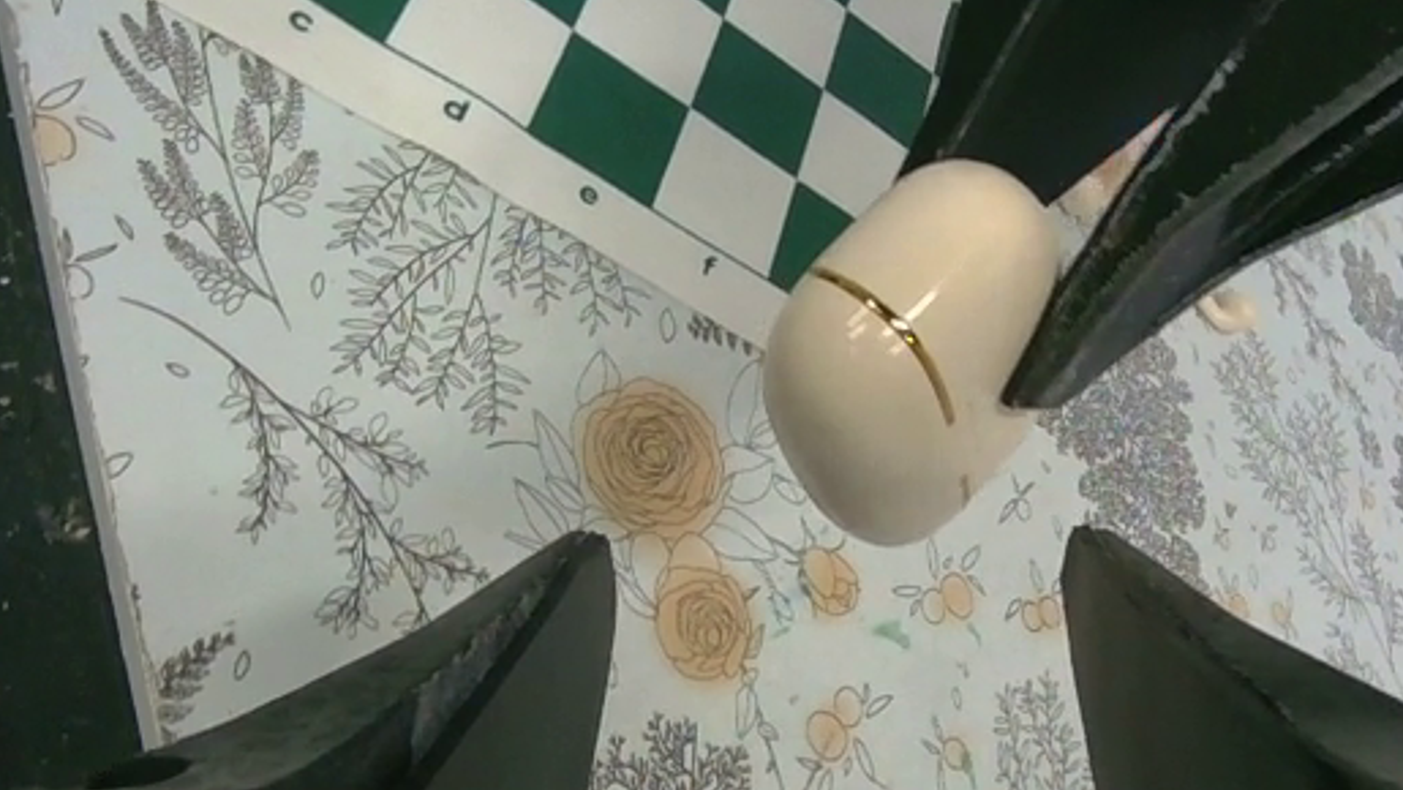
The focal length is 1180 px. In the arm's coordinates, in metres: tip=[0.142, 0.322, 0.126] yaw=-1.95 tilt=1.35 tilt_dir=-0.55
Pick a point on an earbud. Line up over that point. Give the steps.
Earbud: at (905, 320)
Where the gripper would land: (835, 558)
Gap right in the picture ≈ -0.006 m (measured in the arm's xy plane; from this camera angle, the point appears right of the landing spot)
Gap up in the picture ≈ 0.021 m
Picture right, in the arm's axes = (cos(yaw), sin(yaw)) = (cos(-1.95), sin(-1.95)) = (-0.370, -0.929)
Picture up, in the arm's axes = (-sin(yaw), cos(yaw)) = (0.929, -0.370)
Move = gap right * picture right + gap up * picture up = -0.006 * (-0.370, -0.929) + 0.021 * (0.929, -0.370) = (0.022, -0.002) m
Goal = tip + move = (0.142, 0.322) + (0.022, -0.002) = (0.164, 0.320) m
Length of the move = sqrt(0.022^2 + (-0.002)^2) = 0.022 m
Lined up already (within 0.02 m)? 0.022 >= 0.02, so no
